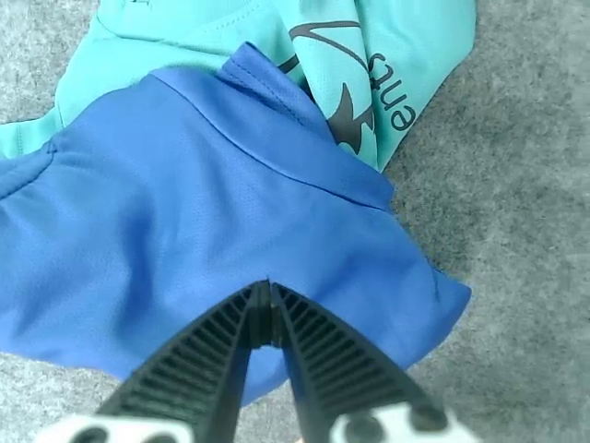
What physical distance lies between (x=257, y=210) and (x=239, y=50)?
0.071 metres

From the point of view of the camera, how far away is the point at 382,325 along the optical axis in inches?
6.76

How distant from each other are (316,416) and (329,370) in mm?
12

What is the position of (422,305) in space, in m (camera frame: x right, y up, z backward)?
(0.054, -0.034, -0.174)

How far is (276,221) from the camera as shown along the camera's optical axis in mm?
166

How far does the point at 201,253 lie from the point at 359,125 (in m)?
0.098

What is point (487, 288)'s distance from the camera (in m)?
0.241

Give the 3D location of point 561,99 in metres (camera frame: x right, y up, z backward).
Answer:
(0.144, 0.066, -0.223)

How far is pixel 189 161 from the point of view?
167 mm

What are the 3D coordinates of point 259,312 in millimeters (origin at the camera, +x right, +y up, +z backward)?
(-10, -25, -116)

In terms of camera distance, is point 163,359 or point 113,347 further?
point 113,347

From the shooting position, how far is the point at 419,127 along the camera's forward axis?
23.0 centimetres

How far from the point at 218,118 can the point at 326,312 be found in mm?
99

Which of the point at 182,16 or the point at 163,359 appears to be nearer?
the point at 163,359

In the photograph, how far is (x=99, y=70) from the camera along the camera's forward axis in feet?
0.658

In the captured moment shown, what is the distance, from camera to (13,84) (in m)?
0.243

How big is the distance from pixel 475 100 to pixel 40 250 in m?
0.217

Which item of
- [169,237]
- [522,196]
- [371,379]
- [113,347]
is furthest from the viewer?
[522,196]

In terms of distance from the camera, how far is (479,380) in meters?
0.250

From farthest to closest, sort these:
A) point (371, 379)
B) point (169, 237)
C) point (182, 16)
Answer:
point (182, 16) → point (169, 237) → point (371, 379)

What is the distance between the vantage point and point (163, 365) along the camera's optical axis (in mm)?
91

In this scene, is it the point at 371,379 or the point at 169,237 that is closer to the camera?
the point at 371,379

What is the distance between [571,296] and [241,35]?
0.229 meters
